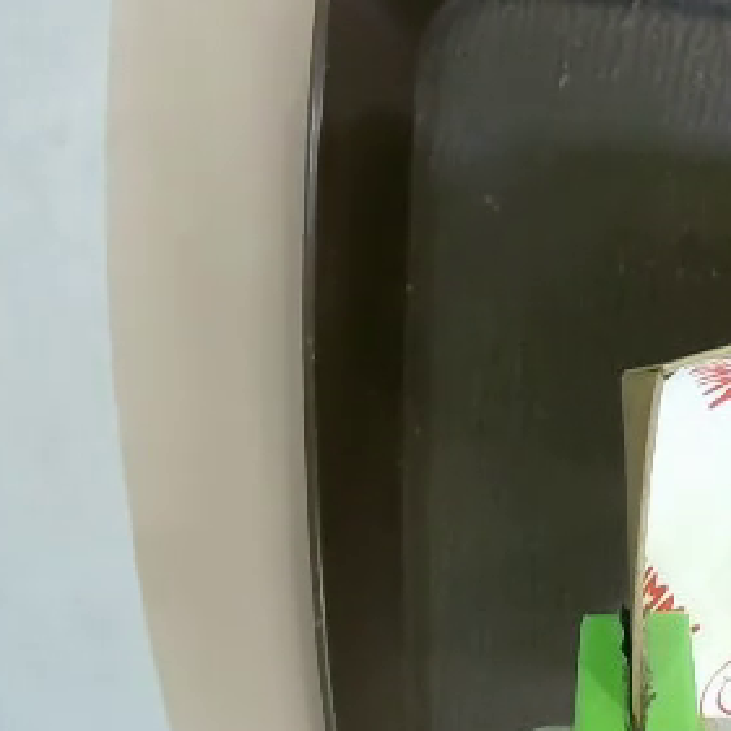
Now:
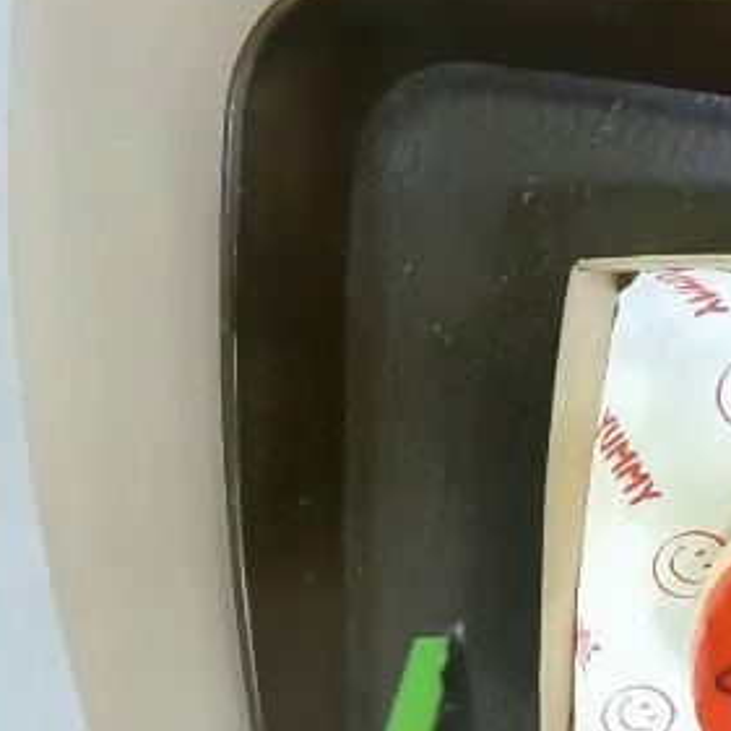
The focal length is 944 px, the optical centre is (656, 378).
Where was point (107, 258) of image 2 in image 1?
[192, 149]
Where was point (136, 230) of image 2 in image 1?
[219, 122]
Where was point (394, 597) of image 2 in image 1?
[441, 454]
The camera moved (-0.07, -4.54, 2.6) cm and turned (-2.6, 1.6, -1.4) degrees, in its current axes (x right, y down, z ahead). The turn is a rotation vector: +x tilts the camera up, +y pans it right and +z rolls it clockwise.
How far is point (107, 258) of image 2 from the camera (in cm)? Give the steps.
In image 1: (192, 149)
Lens distortion: too large to triangulate
Depth by eye: about 18.9 cm
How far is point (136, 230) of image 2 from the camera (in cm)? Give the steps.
In image 1: (219, 122)
Lens distortion: too large to triangulate
Depth by eye: about 18.8 cm
